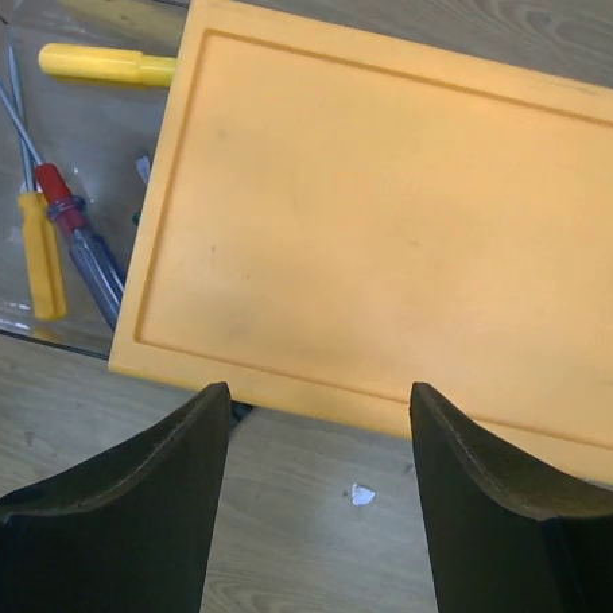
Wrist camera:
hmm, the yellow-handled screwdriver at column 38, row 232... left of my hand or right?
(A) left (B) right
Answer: A
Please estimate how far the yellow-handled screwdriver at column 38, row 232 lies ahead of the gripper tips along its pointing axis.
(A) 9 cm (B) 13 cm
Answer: B
